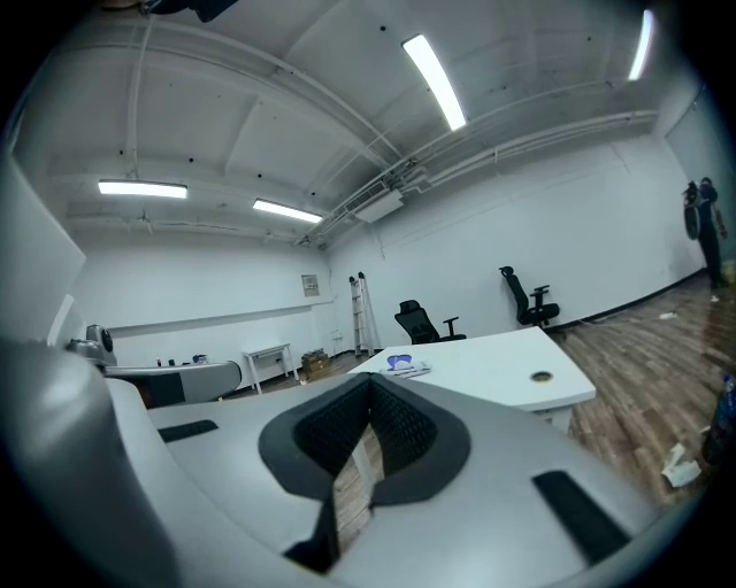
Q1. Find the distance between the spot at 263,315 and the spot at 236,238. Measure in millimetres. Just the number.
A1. 1670

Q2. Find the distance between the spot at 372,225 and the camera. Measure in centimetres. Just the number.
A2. 369.6

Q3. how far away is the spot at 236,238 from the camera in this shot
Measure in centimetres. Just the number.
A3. 293.5

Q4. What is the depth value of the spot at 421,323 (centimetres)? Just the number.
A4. 231.4

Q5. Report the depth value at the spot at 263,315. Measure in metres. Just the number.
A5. 3.158

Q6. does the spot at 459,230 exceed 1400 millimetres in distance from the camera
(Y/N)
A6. Y.

